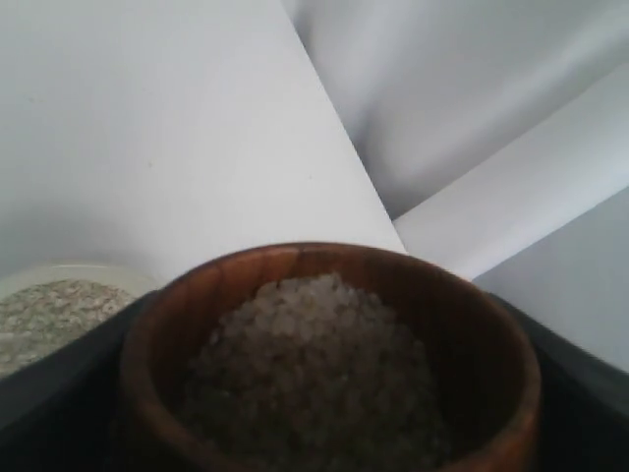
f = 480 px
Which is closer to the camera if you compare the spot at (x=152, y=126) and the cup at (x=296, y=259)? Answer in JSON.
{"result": "cup at (x=296, y=259)"}
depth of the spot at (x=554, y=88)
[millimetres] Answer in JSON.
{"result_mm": 341}
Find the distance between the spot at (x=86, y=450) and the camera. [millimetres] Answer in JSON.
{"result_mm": 81}
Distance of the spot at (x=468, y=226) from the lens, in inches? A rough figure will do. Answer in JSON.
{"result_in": 16}
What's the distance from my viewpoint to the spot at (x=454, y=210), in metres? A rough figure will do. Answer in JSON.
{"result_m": 0.41}
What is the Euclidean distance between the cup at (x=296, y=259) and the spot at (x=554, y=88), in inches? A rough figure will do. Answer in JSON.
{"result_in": 12}
